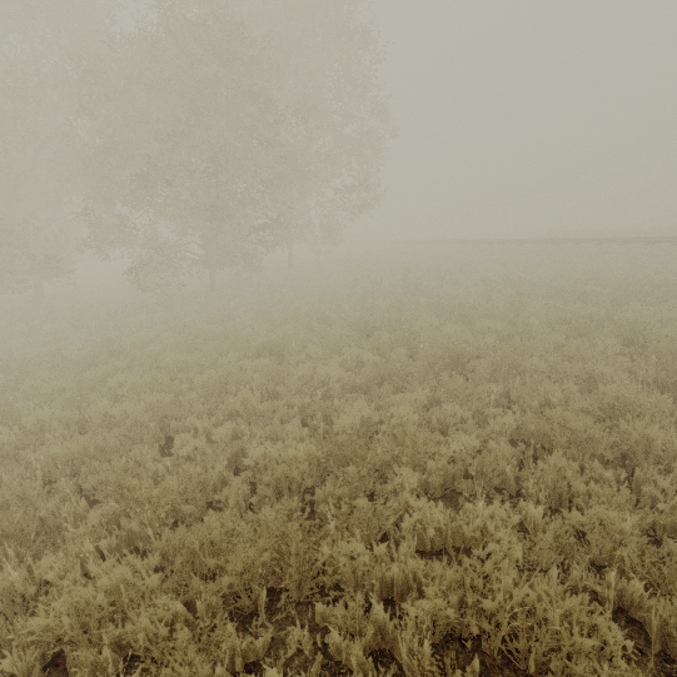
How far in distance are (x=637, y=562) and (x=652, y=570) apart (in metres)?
0.11

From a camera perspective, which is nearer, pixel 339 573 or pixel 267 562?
pixel 267 562

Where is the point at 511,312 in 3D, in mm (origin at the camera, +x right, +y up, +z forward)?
(4460, 689, 10697)

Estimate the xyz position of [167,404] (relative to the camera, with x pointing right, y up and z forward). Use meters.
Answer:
(-2.90, -1.11, 6.60)

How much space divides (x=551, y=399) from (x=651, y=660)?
388cm

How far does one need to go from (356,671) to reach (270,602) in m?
1.01

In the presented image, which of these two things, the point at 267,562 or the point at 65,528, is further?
the point at 65,528

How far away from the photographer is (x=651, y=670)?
9.77 ft

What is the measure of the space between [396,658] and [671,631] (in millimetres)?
1958

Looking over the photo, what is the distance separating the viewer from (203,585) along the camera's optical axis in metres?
3.47

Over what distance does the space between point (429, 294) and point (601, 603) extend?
11.4 metres

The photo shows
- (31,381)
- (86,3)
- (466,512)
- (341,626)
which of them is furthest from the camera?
(86,3)

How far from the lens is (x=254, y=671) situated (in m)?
3.05

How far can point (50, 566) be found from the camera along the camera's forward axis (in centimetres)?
383

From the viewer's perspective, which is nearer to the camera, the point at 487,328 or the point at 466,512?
the point at 466,512

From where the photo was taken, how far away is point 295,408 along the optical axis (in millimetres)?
6775

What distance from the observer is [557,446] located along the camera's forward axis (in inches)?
199

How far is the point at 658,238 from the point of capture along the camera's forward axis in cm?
2253

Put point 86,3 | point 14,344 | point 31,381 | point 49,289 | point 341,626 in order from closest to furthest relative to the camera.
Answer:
point 341,626 → point 31,381 → point 14,344 → point 86,3 → point 49,289

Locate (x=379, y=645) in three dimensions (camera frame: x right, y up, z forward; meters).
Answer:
(0.31, -2.39, 3.17)

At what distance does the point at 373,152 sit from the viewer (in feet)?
82.7

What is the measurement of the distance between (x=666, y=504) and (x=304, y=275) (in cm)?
2041

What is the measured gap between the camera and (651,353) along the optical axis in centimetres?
777
